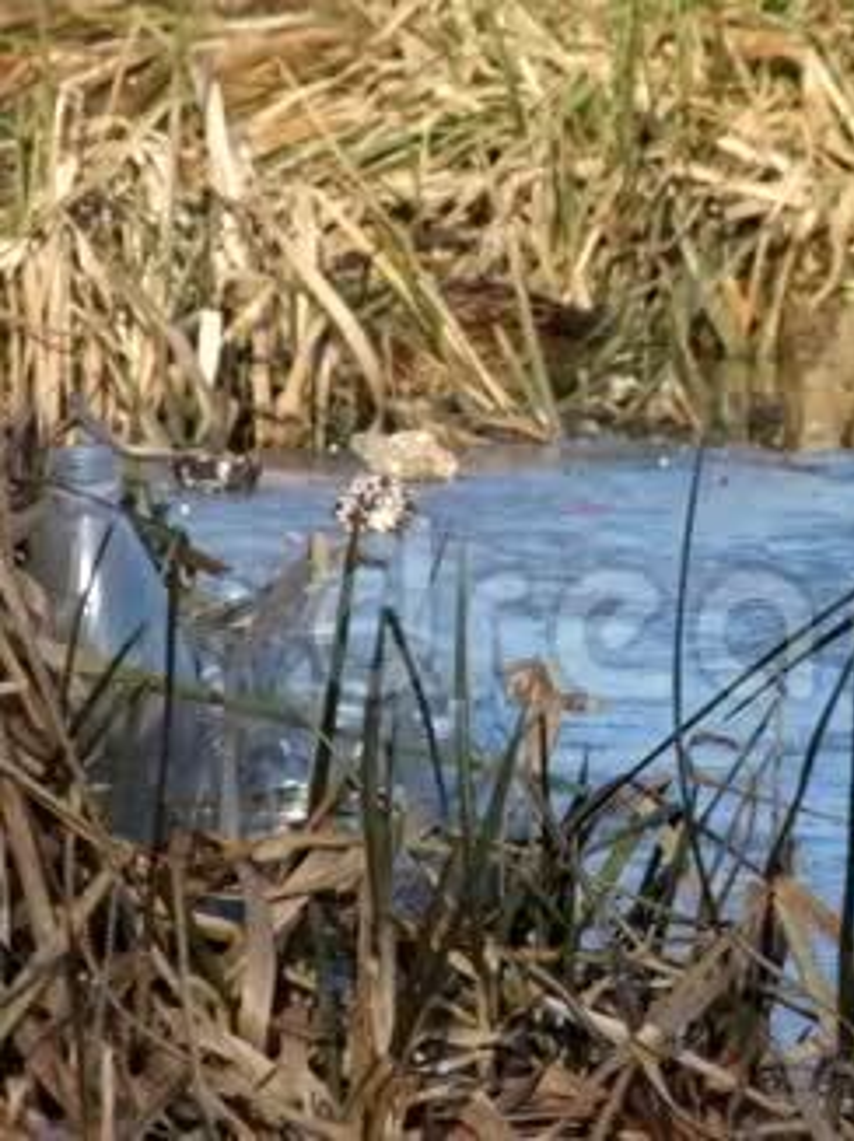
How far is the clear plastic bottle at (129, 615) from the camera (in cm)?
730.5
